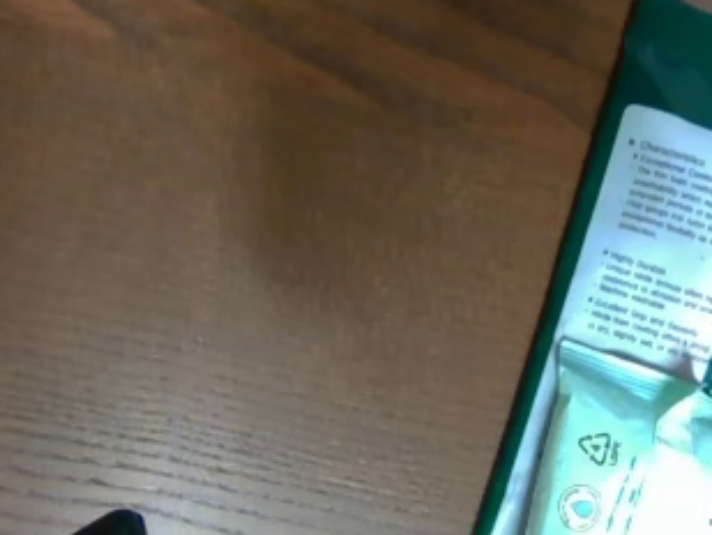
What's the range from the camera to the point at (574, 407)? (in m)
0.210 m
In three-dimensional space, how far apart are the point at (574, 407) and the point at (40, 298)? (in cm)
15.6 cm
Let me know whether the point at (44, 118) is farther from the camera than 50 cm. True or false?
False
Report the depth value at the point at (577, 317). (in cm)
22.4 cm
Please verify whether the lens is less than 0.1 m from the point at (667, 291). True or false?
False
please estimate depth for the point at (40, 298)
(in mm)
225 mm
